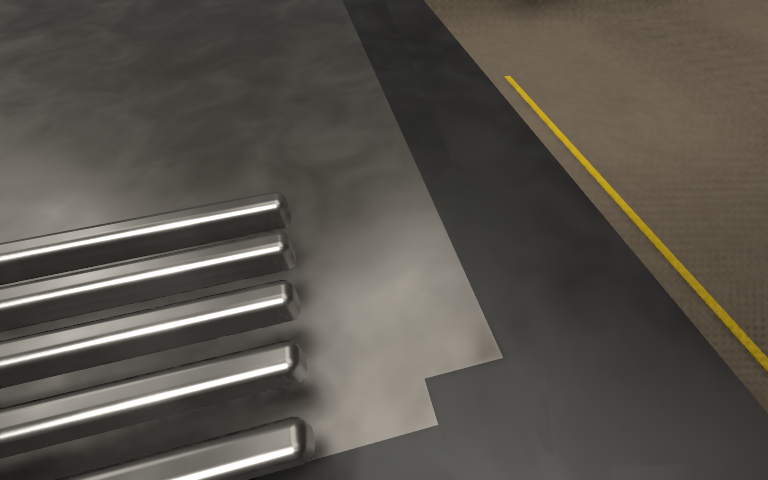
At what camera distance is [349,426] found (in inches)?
5.99

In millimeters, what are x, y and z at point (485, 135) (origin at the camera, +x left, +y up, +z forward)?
(-80, 82, 272)

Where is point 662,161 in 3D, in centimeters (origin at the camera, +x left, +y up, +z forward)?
(-111.5, 31.4, 138.3)

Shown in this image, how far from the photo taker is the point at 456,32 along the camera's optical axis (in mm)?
2137

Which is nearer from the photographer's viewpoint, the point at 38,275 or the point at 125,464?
the point at 125,464

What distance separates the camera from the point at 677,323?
17.6 centimetres

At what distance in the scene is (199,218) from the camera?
7.04 inches

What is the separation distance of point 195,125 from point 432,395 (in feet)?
0.923

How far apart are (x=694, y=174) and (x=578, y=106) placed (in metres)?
0.554

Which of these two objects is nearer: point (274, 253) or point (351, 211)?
point (274, 253)

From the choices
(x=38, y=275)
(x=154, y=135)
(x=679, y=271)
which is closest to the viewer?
(x=38, y=275)

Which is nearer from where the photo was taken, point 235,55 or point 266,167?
point 266,167

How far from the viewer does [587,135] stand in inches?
58.88

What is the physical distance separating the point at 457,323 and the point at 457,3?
284.1 cm

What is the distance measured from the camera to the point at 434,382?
0.162m

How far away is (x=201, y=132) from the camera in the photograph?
286 mm

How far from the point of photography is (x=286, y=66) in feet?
1.143

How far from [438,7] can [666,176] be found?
1.856m

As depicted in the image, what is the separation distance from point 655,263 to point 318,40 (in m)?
1.217

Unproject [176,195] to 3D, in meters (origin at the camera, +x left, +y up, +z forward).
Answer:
(0.146, 0.031, 0.242)

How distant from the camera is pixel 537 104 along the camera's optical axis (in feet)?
5.403

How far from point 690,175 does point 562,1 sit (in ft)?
5.709

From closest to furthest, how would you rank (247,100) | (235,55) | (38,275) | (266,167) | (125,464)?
(125,464) < (38,275) < (266,167) < (247,100) < (235,55)
